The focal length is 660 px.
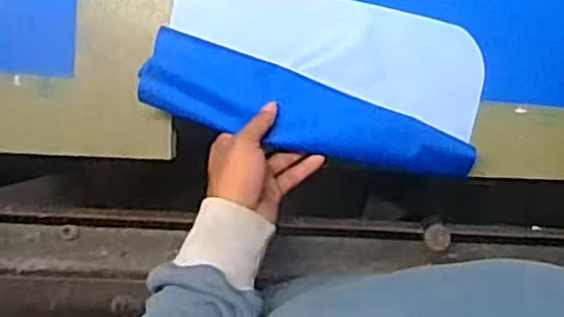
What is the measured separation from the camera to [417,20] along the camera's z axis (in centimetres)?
65.3

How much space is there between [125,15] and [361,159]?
0.27 metres

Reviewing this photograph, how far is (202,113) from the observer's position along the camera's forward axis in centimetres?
63.4

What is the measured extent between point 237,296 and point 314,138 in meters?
0.17

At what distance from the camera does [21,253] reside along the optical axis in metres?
0.71

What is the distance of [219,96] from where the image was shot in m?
0.64

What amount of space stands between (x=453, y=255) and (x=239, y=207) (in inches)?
9.74

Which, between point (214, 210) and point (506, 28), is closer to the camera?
point (214, 210)

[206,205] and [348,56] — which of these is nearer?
[206,205]

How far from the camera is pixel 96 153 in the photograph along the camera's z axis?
27.07 inches

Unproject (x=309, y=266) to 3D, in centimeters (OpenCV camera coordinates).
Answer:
(3.1, 11.2, 70.2)

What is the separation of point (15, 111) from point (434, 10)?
0.42m

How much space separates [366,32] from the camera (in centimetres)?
65.1

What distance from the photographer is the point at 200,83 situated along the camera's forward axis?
25.12 inches

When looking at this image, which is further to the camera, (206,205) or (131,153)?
(131,153)

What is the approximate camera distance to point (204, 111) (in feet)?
2.08

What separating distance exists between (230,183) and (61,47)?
0.23 m

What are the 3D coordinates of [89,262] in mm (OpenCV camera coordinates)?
(-181, 99, 691)

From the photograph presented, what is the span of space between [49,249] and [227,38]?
0.882 feet

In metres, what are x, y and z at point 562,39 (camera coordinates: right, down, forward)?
(0.288, -0.122, 0.635)

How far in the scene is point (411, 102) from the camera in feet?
2.14
